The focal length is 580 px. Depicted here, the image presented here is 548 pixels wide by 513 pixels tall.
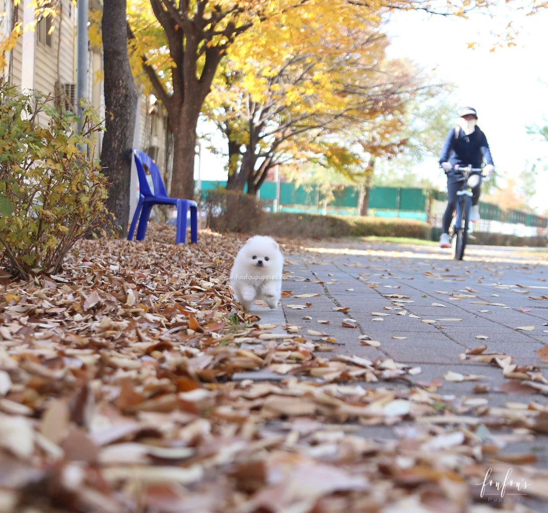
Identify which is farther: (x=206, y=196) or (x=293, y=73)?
(x=293, y=73)

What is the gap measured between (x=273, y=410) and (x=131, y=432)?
0.52 meters

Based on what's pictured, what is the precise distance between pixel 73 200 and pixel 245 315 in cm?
162

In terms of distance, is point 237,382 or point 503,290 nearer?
point 237,382

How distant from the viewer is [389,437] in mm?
1802

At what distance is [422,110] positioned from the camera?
30594mm

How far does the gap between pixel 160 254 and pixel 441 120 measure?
26853 mm

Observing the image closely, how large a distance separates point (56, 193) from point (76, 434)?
3.10 metres

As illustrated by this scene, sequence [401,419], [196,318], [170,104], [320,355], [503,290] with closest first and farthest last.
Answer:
[401,419] < [320,355] < [196,318] < [503,290] < [170,104]

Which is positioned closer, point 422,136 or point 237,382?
point 237,382

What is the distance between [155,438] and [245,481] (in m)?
0.32

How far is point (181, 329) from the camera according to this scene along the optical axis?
331cm

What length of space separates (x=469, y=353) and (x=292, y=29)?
8.27 m

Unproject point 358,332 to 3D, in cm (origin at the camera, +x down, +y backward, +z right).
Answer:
(45, -345, 50)

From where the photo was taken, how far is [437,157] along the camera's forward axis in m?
31.2

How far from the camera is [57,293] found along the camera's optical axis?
4.01 metres

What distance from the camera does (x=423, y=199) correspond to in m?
30.8

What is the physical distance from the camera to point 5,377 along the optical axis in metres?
1.94

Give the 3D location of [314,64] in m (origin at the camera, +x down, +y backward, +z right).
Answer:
(-5.05, -15.39, 1.08)

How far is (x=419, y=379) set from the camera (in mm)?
2479

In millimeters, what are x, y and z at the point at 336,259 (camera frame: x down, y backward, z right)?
(57, -9742, 1041)

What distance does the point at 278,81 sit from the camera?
16141 mm

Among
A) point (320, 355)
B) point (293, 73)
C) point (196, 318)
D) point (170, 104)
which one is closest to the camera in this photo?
point (320, 355)
